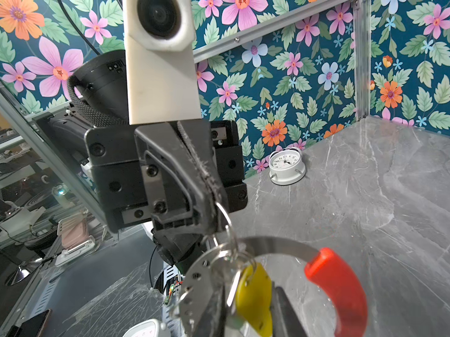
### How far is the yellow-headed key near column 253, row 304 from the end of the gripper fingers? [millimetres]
8

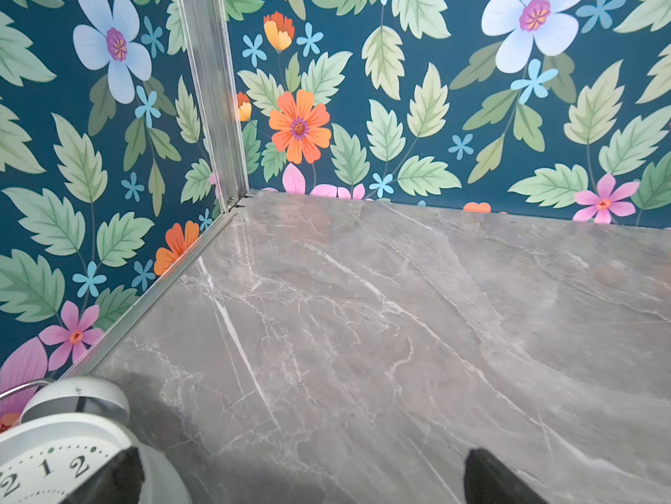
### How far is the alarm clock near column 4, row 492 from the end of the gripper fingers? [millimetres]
132

